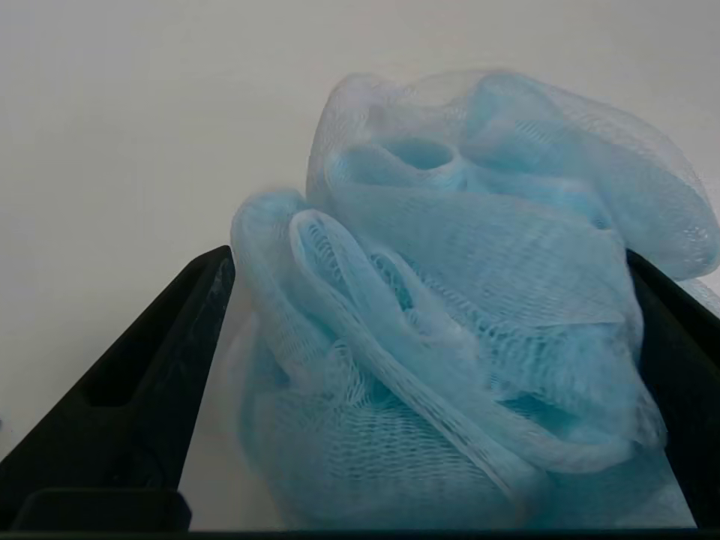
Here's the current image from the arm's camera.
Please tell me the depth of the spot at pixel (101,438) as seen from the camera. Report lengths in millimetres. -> In this image, the depth of the spot at pixel (101,438) is roughly 68 mm.
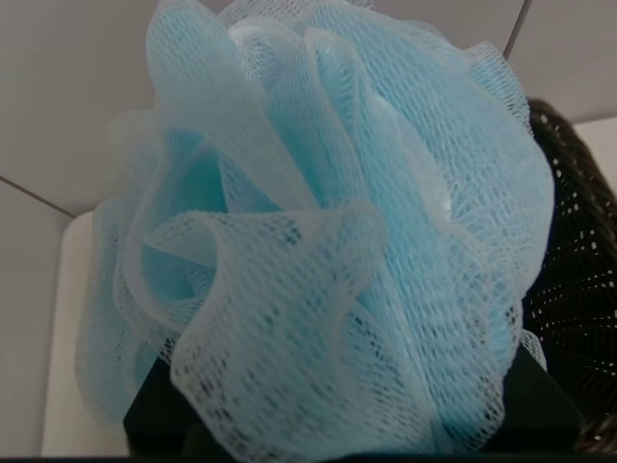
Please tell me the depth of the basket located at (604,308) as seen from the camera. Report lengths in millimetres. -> In this image, the depth of the basket located at (604,308) is roughly 240 mm.
